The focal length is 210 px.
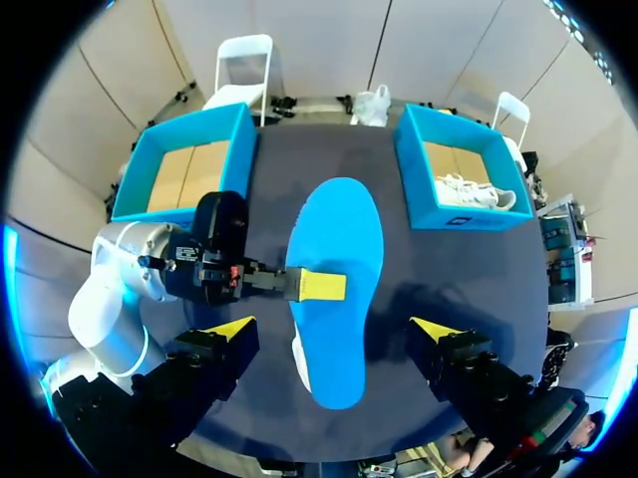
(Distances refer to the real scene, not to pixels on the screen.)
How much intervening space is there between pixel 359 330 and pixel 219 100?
1543 millimetres

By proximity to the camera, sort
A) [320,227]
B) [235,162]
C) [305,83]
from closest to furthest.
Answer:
[320,227]
[235,162]
[305,83]

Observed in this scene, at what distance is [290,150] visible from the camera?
1.723 feet

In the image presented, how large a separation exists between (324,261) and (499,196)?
0.554 metres

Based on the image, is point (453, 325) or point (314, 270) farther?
point (453, 325)

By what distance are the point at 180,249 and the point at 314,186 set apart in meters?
0.387

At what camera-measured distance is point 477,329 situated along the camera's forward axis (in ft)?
1.473

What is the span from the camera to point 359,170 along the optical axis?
525 millimetres

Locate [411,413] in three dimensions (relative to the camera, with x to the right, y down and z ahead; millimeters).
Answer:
(202, 439, 386)

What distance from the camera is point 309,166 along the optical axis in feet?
1.696

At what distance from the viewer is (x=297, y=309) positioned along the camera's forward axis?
7.00 inches

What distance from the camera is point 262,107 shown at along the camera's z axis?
112.9cm

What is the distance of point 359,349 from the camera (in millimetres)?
181

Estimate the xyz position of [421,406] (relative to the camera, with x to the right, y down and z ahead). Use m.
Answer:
(0.230, 0.424, 0.392)

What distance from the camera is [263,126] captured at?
542 millimetres

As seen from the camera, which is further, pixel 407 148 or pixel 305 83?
pixel 305 83

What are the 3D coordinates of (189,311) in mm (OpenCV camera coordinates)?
(-354, 164, 412)

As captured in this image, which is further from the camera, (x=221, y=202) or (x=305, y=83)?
(x=305, y=83)

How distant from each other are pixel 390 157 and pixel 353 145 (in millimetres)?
109

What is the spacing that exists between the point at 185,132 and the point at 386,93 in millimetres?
1451

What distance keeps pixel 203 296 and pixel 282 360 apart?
332mm

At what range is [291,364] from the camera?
0.406 m

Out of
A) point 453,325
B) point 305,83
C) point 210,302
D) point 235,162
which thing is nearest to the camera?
point 210,302
